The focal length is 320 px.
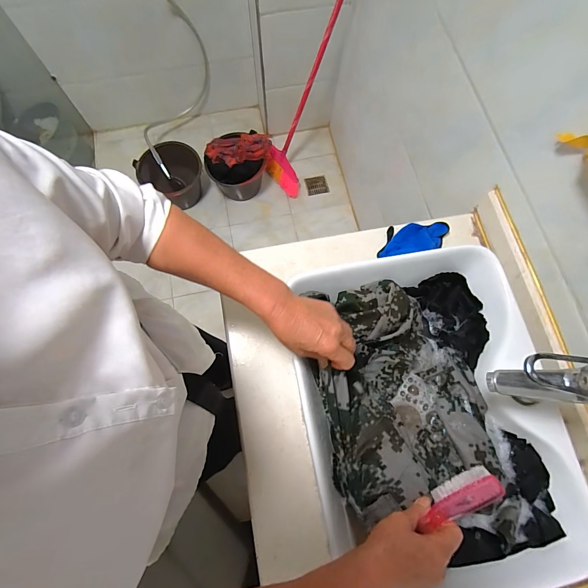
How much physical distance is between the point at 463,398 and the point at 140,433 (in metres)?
0.465

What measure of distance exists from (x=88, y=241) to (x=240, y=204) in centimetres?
139.8

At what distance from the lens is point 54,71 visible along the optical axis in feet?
4.450

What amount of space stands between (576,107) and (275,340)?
592mm

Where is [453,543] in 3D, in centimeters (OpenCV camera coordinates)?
(17.8, 27.8, 36.2)

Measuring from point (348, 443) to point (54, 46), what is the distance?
5.877 ft

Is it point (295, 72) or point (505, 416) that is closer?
point (505, 416)

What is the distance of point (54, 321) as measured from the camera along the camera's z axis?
211 millimetres

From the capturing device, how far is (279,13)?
1.190m

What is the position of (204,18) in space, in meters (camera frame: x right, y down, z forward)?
(-0.355, -1.091, 1.284)

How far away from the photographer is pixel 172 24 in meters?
1.294

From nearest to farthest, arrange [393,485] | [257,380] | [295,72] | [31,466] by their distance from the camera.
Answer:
[31,466] < [393,485] < [257,380] < [295,72]

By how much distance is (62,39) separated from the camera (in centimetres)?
128.3

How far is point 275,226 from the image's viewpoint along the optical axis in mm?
1571

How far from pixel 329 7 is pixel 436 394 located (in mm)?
1379

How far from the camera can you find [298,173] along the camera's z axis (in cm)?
163.7

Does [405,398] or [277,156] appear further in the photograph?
[277,156]

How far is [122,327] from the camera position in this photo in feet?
0.852

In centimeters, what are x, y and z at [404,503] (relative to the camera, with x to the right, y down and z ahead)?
(14.3, 27.0, 41.9)

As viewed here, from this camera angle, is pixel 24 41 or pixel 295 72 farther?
pixel 295 72

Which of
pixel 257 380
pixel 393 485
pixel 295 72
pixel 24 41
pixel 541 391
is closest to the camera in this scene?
pixel 541 391

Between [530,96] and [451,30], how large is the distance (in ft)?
0.941

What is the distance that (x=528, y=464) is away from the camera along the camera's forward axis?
1.567 ft
